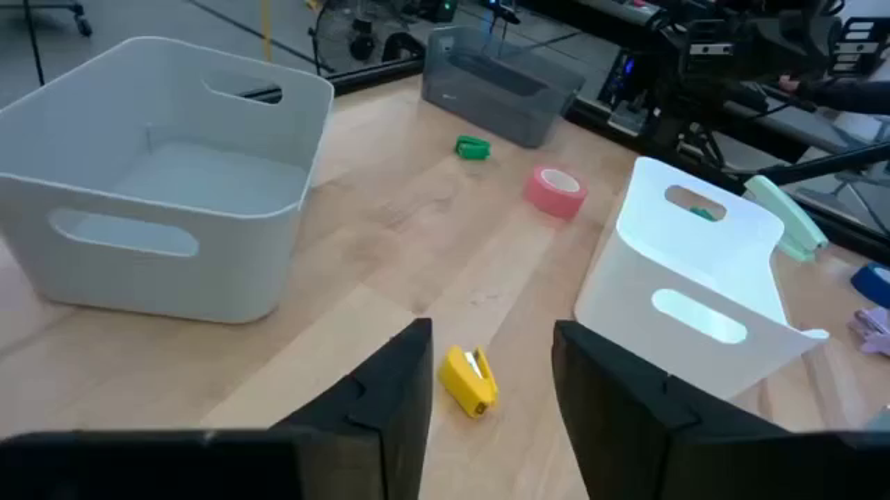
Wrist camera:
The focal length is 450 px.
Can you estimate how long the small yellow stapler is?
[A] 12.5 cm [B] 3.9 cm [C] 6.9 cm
B
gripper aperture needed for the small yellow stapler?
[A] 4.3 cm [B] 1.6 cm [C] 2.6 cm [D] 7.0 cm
C
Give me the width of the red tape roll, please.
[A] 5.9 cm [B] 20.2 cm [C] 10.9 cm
A
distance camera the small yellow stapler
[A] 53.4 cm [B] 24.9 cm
B
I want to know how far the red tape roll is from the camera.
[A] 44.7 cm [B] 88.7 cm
A
